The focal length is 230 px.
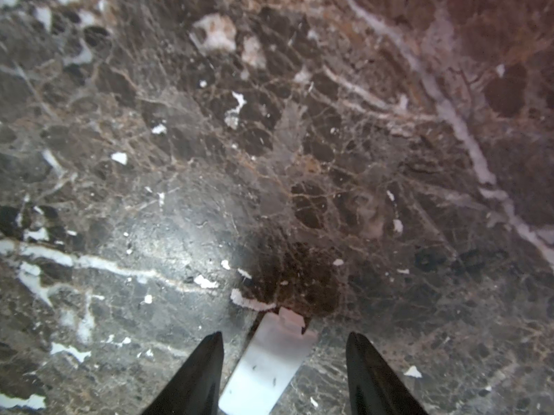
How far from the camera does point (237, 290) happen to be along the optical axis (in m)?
0.106

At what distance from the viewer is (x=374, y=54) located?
0.088 meters

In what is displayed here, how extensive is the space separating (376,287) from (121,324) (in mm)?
121

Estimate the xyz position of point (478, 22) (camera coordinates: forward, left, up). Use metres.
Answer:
(0.084, -0.073, 0.063)

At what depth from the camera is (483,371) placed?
0.354 ft

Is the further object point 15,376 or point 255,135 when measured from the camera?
point 15,376

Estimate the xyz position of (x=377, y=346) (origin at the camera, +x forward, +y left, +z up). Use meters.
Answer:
(0.108, -0.048, -0.062)

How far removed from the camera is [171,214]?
101 mm

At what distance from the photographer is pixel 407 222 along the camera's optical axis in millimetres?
98

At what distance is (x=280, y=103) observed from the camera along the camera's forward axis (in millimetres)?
92

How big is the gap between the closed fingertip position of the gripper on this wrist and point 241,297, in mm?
27

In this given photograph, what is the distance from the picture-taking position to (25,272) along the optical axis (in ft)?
0.357

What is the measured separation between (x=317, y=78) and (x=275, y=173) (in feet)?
0.122

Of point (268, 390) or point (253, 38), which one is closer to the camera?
point (253, 38)

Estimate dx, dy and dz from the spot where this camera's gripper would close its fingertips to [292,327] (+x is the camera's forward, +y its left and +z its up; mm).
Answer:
(4, -5, 6)

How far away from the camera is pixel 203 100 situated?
93 mm

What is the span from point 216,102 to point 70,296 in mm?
107

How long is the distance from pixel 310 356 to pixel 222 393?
0.047 metres

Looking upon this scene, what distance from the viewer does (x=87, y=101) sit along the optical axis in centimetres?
9.5

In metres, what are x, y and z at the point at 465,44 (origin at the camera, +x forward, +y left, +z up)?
(0.086, -0.069, 0.056)

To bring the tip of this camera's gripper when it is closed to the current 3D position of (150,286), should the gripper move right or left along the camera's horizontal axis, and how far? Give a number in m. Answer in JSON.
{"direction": "left", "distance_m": 0.060}

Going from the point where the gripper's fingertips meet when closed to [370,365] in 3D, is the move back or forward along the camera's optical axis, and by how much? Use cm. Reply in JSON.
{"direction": "back", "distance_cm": 2.4}

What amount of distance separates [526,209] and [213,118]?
13.3cm

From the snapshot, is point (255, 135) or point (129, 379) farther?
point (129, 379)

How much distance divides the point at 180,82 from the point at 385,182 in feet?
0.292
